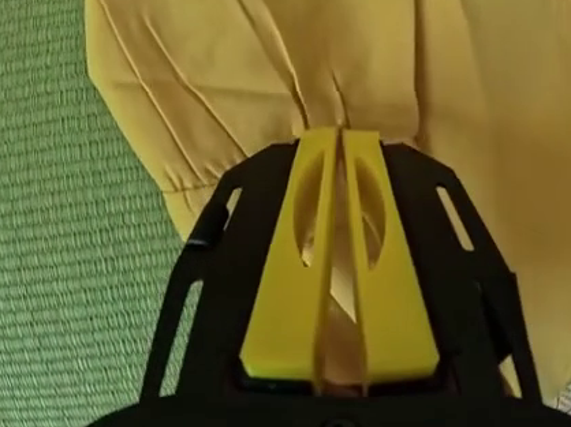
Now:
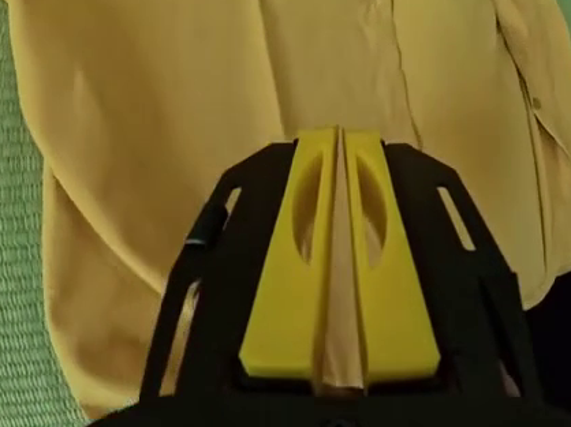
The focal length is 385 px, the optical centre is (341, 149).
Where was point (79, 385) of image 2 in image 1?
hidden
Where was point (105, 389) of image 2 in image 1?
hidden
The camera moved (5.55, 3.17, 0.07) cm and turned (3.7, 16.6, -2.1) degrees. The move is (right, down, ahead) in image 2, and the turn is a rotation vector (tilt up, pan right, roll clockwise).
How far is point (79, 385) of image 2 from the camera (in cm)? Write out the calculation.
Same point in image 1: hidden, so can't triangulate
Depth ≈ 15.4 cm
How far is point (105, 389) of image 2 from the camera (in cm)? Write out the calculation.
Same point in image 1: hidden, so can't triangulate
Depth ≈ 15.9 cm
